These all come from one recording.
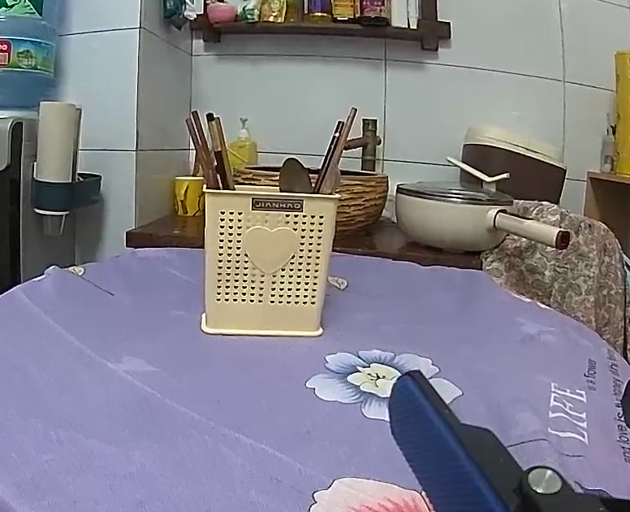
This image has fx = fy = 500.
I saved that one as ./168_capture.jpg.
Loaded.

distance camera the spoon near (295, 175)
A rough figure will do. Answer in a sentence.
The spoon near (295, 175) has a depth from the camera of 2 ft.

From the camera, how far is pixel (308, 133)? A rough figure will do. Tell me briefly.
Pixel (308, 133) lies at roughly 5 ft from the camera.

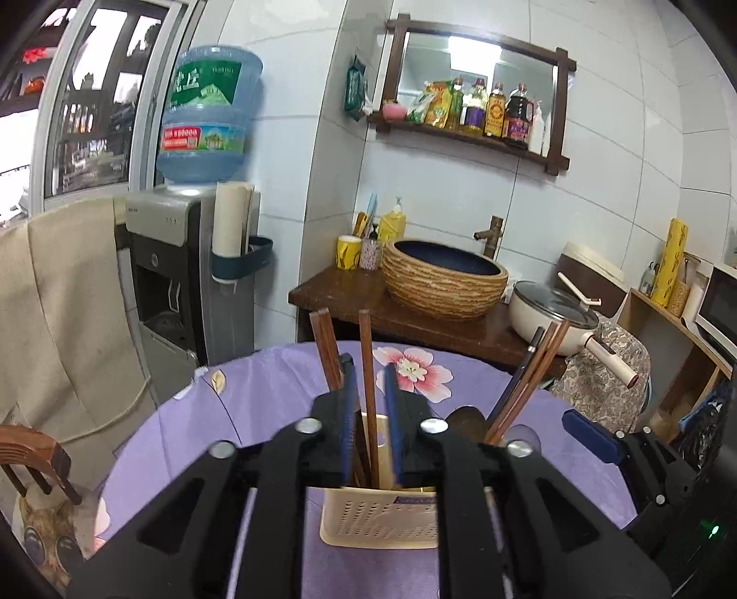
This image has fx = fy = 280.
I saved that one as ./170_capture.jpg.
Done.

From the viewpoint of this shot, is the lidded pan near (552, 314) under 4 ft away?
Yes.

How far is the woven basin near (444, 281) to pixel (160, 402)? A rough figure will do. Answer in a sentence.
In the real scene, the woven basin near (444, 281) and pixel (160, 402) are separated by 4 ft, point to point.

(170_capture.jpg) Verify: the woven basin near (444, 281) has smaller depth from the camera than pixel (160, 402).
Yes.

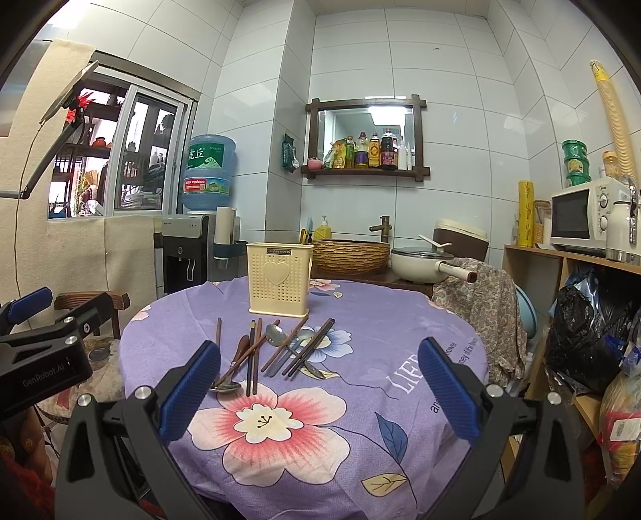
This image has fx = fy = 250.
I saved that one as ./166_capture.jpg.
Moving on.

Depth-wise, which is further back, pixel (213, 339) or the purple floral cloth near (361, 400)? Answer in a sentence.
Of pixel (213, 339) and the purple floral cloth near (361, 400), the one farther from the camera is pixel (213, 339).

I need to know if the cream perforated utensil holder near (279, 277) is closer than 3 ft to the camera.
Yes.

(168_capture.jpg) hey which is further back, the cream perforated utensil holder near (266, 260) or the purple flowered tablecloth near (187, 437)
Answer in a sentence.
Between the purple flowered tablecloth near (187, 437) and the cream perforated utensil holder near (266, 260), the one that lies farther from the camera is the cream perforated utensil holder.

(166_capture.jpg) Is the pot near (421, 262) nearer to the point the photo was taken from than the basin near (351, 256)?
Yes.

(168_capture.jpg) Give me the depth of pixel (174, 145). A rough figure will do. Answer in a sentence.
Relative to the camera, pixel (174, 145) sits at a depth of 4 ft.

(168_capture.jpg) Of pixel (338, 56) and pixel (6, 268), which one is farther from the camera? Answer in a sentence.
Comparing how far pixel (6, 268) and pixel (338, 56) are from the camera, the farther is pixel (338, 56).

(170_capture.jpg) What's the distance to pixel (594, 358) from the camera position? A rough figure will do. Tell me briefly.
Pixel (594, 358) has a depth from the camera of 2 ft.

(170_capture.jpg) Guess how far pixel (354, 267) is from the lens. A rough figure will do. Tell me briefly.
The image puts pixel (354, 267) at a depth of 3 ft.

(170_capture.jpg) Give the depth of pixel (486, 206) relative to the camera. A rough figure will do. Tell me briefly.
Along the camera's viewing axis, pixel (486, 206) is 3 ft out.

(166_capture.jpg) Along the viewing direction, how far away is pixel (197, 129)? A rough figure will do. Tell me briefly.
The distance from the camera to pixel (197, 129) is 4 ft.

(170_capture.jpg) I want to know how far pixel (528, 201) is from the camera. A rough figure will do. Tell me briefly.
From the lens, pixel (528, 201) is about 3 ft away.

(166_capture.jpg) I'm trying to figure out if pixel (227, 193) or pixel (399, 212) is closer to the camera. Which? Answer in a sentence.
Comparing how far pixel (227, 193) and pixel (399, 212) are from the camera, the nearer is pixel (227, 193).

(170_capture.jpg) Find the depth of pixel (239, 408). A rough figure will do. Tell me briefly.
Pixel (239, 408) lies at roughly 1 ft from the camera.

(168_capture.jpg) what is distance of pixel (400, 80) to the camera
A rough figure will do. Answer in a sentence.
From where the picture was taken, pixel (400, 80) is about 5 ft away.

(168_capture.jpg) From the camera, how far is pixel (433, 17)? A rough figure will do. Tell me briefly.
Pixel (433, 17) appears at a camera distance of 4 ft.

